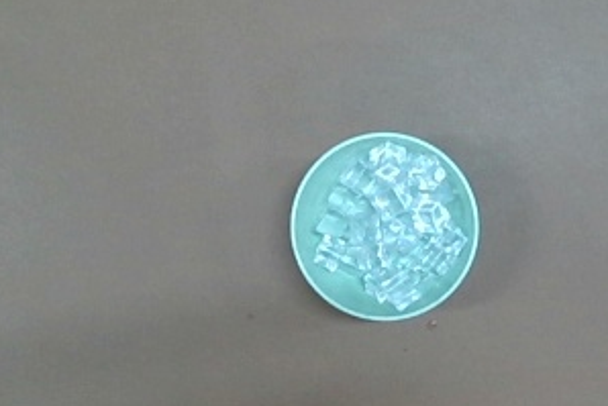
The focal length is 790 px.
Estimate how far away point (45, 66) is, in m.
0.600
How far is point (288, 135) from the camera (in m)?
0.607
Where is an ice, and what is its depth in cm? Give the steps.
Pixel: (392, 223)
Endpoints: (360, 282), (435, 157)
Size in the image = sqrt((435 - 360)^2 + (282 - 157)^2) = 146 px
Physical size: about 10.7 cm
Depth = focal length * physical size / size in the image = 790 * 10.7 / 146 = 57.9 cm
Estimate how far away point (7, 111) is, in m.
0.604
